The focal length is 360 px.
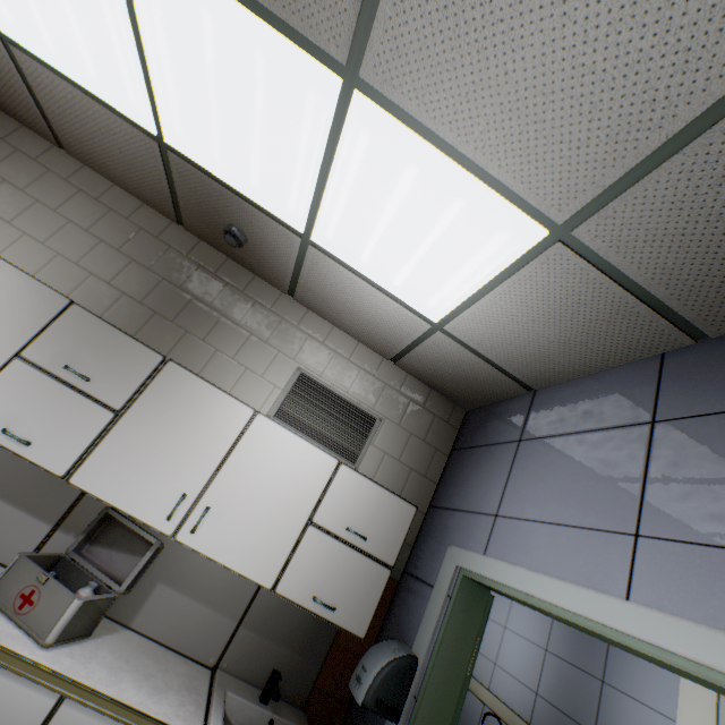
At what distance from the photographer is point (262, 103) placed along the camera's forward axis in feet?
5.28

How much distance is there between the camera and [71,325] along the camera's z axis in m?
2.05

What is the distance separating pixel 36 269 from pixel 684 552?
3.73 m

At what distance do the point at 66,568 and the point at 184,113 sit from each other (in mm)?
2478

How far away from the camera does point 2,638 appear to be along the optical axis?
1.50m

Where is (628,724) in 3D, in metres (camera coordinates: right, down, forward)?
(2.65, 3.61, 3.61)

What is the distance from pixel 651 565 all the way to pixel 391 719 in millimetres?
1511

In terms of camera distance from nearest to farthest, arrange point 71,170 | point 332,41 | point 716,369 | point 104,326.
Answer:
point 332,41 < point 716,369 < point 104,326 < point 71,170

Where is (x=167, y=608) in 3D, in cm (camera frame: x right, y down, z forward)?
(-116, 146, 215)

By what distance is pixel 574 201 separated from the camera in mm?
1332

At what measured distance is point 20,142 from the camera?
2.68 m

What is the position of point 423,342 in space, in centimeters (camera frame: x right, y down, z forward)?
(43, -14, 260)

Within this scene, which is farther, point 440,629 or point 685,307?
point 440,629

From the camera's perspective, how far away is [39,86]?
2252 millimetres

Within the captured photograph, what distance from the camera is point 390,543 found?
2242 mm

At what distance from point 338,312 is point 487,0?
198cm

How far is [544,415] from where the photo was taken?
87.0 inches

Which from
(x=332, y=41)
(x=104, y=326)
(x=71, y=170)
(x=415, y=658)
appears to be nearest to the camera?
(x=332, y=41)

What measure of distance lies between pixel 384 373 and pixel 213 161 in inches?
74.3

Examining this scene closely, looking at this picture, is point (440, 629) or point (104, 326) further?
point (104, 326)

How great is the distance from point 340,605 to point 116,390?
69.0 inches

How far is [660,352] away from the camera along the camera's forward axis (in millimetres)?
1707

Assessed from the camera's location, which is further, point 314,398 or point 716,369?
point 314,398
